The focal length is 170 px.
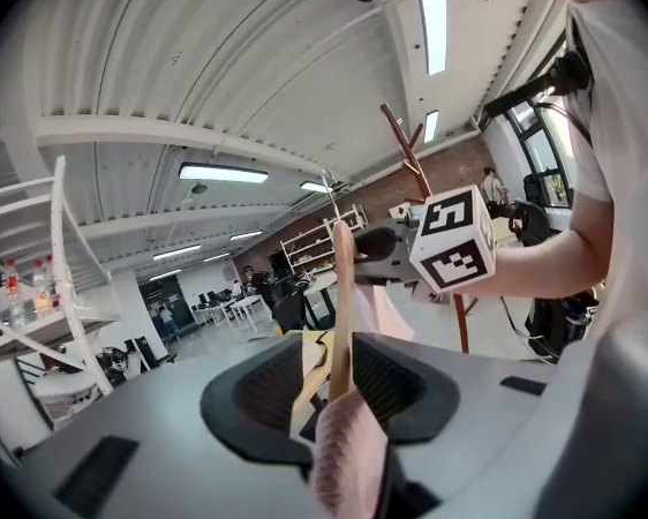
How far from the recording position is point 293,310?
1.59 meters

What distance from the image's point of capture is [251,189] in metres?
3.16

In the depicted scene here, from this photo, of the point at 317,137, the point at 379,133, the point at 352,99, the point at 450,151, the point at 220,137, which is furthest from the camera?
the point at 450,151

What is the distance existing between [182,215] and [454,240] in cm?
370.3

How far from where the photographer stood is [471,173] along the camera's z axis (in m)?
3.44

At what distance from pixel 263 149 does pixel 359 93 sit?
1.40 meters

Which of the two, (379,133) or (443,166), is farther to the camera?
(443,166)

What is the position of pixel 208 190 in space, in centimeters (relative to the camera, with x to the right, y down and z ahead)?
(-189.6, -110.4, 244.8)

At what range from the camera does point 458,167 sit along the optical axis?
3569mm

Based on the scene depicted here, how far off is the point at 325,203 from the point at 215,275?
409.2 cm

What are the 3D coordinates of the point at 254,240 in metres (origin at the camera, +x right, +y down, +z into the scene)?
(-2.188, -0.589, 5.264)

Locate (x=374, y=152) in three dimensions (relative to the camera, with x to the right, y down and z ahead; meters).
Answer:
(1.172, -2.520, 3.624)

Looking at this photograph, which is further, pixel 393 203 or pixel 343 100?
pixel 393 203

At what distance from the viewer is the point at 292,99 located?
1.42 meters

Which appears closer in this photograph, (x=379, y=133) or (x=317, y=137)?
(x=317, y=137)

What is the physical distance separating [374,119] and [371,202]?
2.58 meters

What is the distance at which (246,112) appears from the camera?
4.470 ft

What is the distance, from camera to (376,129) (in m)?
2.62

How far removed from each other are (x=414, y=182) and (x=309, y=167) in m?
3.03

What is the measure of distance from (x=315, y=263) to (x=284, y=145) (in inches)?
142.69

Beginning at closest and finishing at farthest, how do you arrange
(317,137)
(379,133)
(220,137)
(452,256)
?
(452,256)
(220,137)
(317,137)
(379,133)

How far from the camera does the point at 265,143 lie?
2.01m

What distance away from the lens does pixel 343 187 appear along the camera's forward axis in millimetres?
4657
